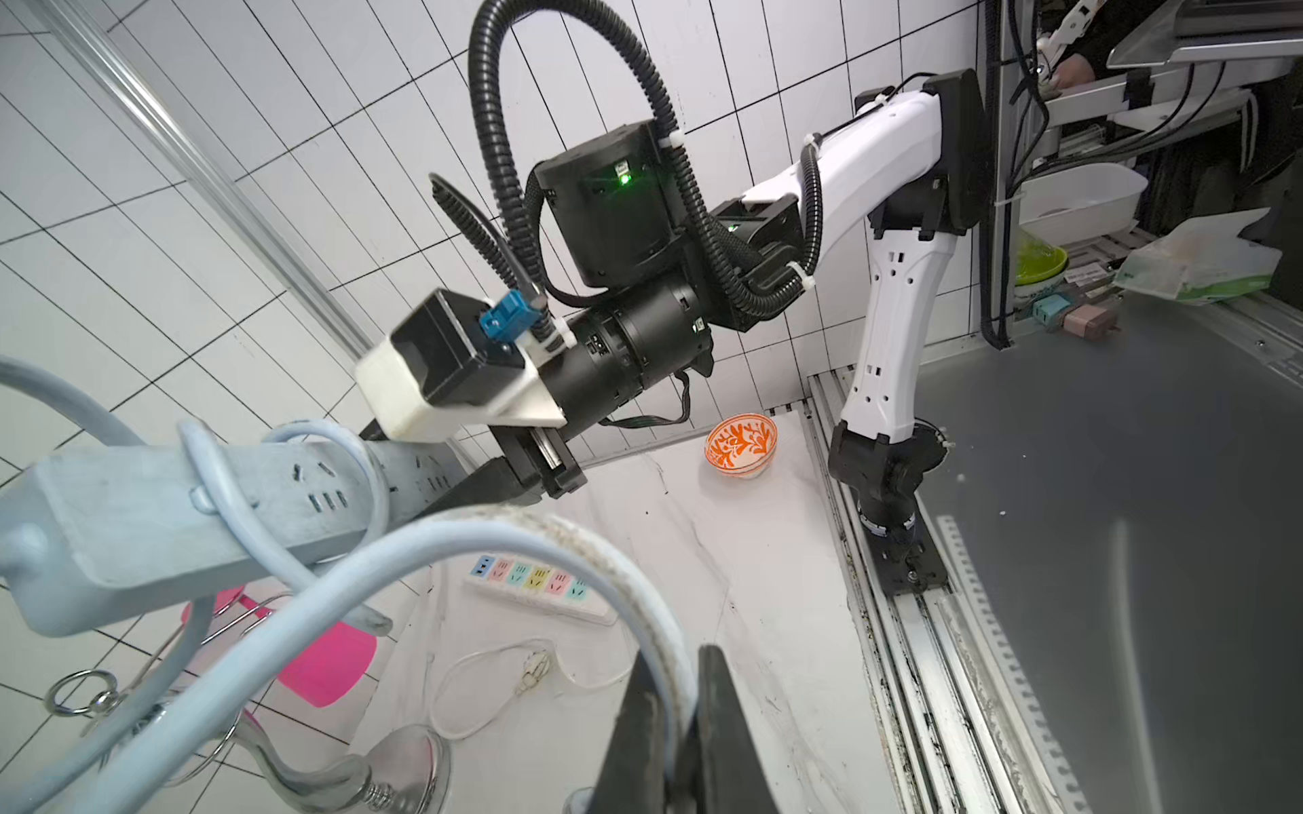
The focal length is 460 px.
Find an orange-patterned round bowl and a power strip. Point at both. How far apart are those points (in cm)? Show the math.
Orange-patterned round bowl: at (744, 439), depth ~ 71.6 cm
Power strip: at (540, 586), depth ~ 64.7 cm
Offset across the image ~ 35.5 cm
Depth offset = 71.6 - 64.7 = 6.9 cm
Total distance = sqrt(offset across the image**2 + depth offset**2) = sqrt(35.5**2 + 6.9**2) = 36.2 cm
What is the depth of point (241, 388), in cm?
61.4
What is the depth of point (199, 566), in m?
0.140
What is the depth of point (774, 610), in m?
0.543
